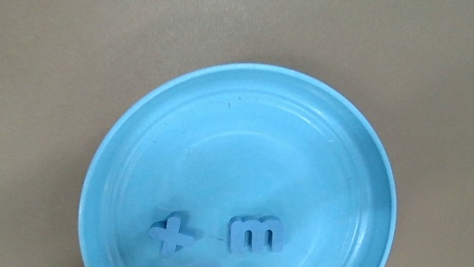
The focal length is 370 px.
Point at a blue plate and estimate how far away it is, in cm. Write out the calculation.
Position in the image: (240, 185)
Edge pixels: (83, 254), (390, 171)
Size in pixels = √((390 − 83)² + (254 − 171)²) = 318 px
Actual size ≈ 19.4 cm
Depth = focal length × actual size / size in pixels = 370 × 19.4 / 318 = 22.6 cm
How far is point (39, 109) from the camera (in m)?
0.219
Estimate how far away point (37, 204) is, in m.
0.233
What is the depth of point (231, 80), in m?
0.211
